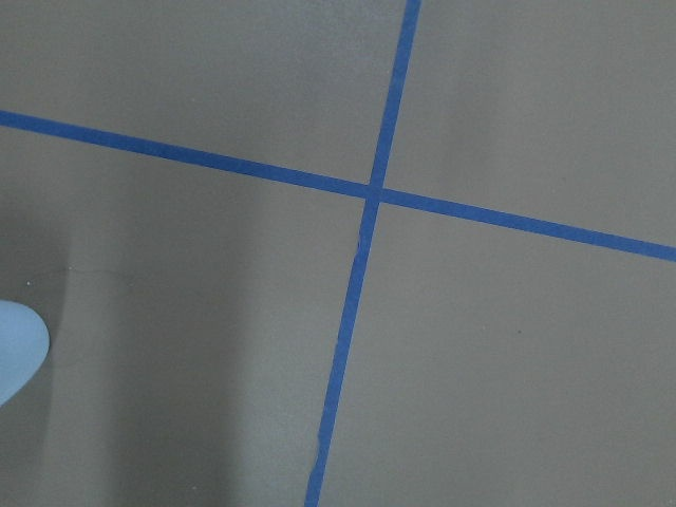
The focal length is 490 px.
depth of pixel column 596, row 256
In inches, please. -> 14.3 inches
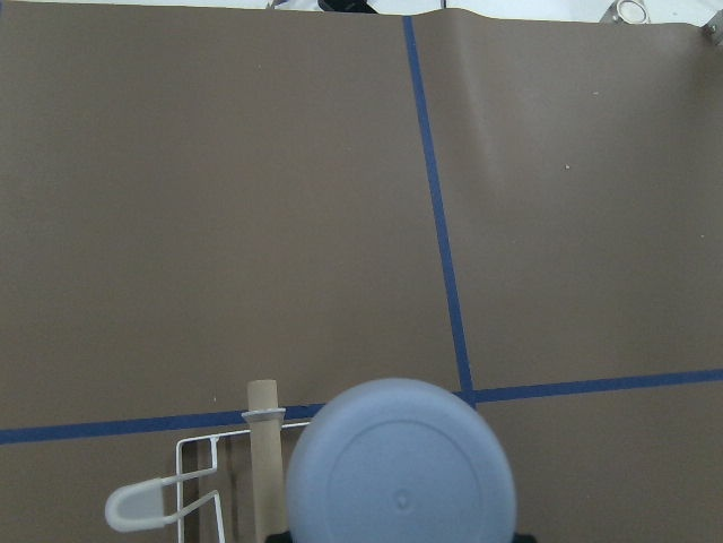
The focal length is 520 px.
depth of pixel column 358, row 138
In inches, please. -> 19.5 inches
